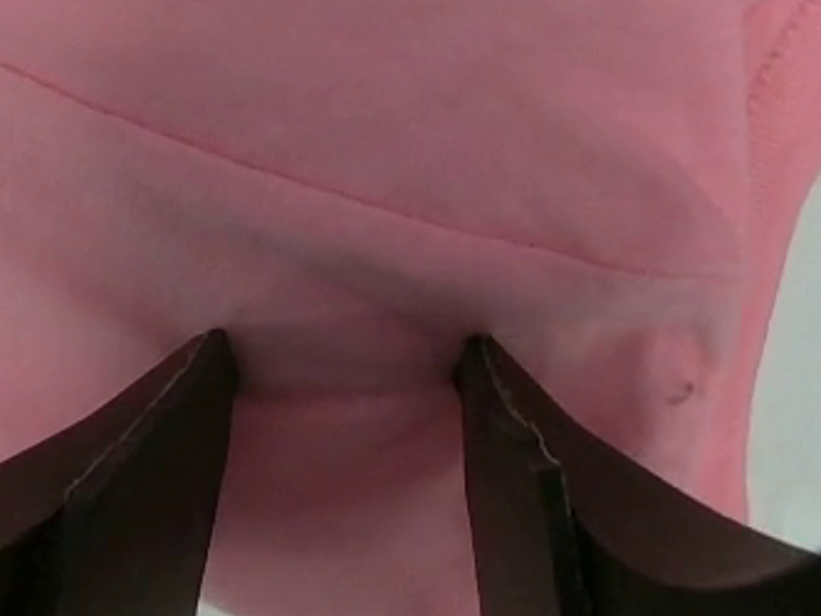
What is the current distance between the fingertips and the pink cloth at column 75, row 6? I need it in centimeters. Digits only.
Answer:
6.4
